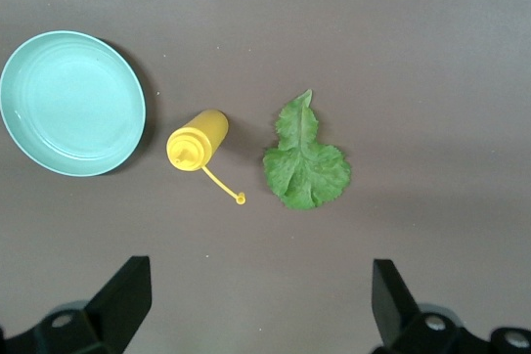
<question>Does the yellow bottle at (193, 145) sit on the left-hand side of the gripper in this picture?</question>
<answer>yep</answer>
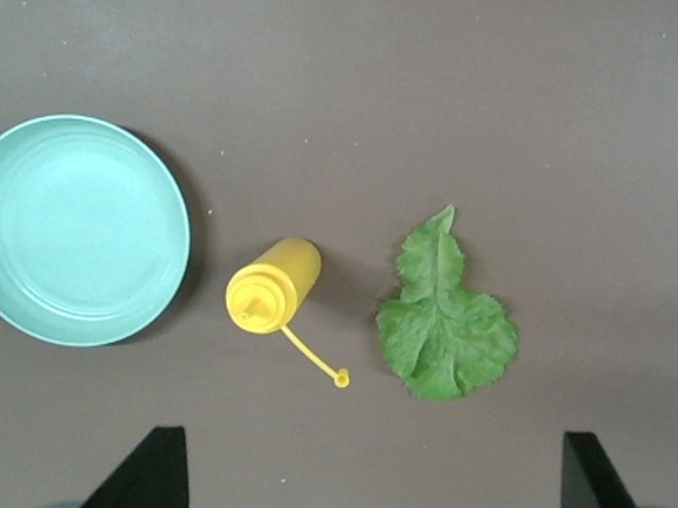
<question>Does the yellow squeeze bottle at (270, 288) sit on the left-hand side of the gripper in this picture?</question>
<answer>yep</answer>
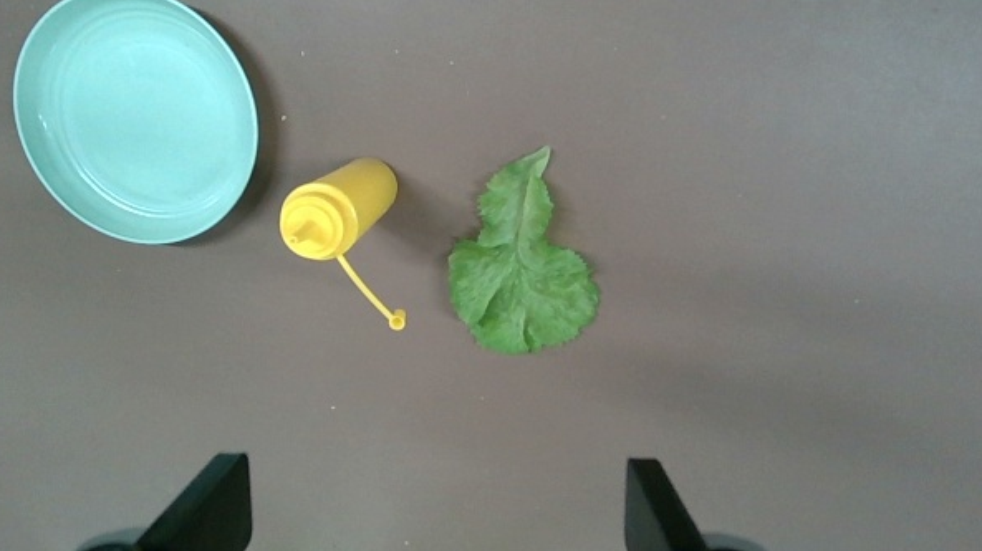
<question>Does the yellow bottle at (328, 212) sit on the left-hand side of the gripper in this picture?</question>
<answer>yep</answer>
